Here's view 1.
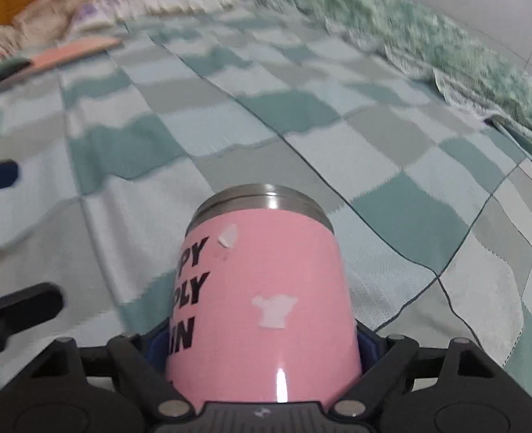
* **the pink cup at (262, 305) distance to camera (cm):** 8
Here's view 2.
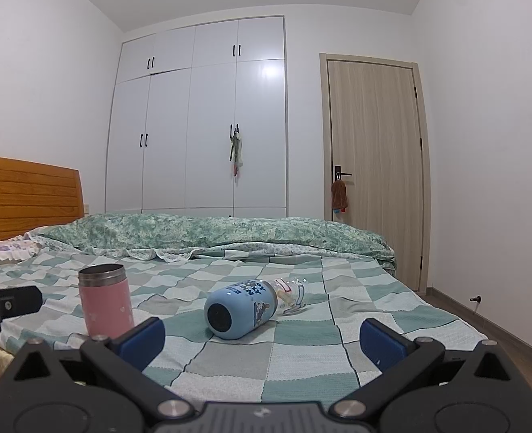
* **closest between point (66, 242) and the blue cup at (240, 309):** blue cup at (240, 309)
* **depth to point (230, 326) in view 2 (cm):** 41
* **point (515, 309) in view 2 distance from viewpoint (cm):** 111
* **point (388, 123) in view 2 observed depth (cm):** 230
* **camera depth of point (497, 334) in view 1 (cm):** 18
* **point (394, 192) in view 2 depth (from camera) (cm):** 229
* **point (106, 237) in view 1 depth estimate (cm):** 18
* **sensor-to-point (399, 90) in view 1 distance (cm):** 48
